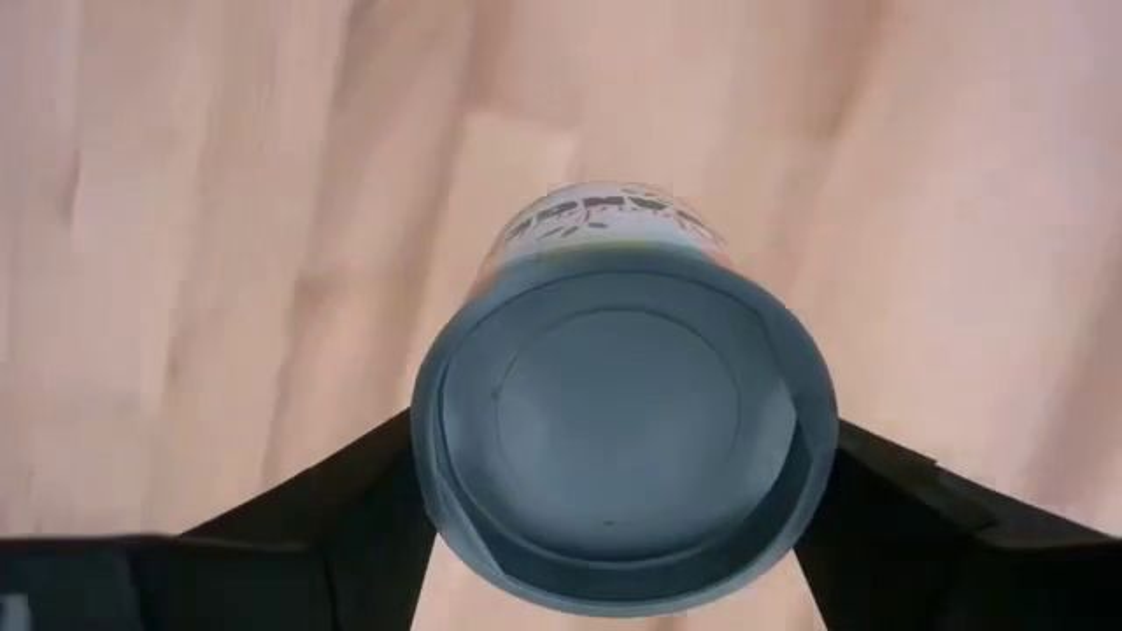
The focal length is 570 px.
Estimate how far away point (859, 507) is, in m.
0.077
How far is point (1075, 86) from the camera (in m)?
0.201
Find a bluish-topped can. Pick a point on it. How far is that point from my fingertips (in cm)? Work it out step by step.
Where the fingertips would meet: pixel (611, 417), depth ≈ 10.9 cm
Bluish-topped can: pixel (624, 409), depth ≈ 8.7 cm
Forward = object depth - fingertip depth = 8.7 - 10.9 = -2.2 cm
Right of the fingertips ≈ 0.0 cm
Down from the fingertips ≈ -0.5 cm
Distance = √(forward² + right² + down²) = √((-2.2)² + 0.0² + (-0.5)²) = 2.3 cm
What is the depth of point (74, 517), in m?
0.244
